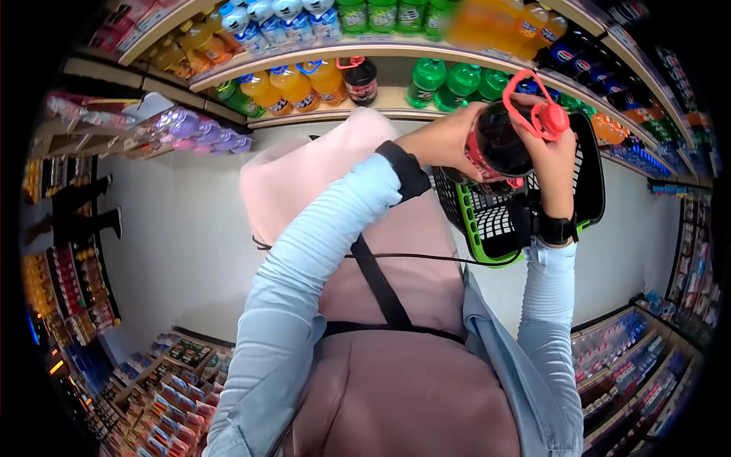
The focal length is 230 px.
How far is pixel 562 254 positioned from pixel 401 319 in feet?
0.792

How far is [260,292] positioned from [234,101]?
0.792 metres

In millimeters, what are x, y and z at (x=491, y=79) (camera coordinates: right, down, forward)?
(367, -474, 541)

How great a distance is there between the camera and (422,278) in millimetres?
394

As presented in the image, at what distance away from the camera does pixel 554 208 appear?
0.201 meters

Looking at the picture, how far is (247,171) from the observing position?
0.488 meters

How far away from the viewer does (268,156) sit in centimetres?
51.1

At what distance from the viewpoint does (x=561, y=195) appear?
191 mm

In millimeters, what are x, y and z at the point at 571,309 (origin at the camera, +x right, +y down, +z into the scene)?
(305, 120, 248)

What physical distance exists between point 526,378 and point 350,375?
18.8 cm

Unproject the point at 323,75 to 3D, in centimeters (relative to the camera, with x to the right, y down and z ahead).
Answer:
(-15.7, -48.4, 59.3)

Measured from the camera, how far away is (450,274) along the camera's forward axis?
0.407 metres

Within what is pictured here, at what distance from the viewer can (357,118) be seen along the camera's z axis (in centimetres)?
47.4

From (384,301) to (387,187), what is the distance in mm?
179

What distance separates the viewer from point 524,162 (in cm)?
24.1

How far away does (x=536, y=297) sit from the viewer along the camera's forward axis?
270 mm
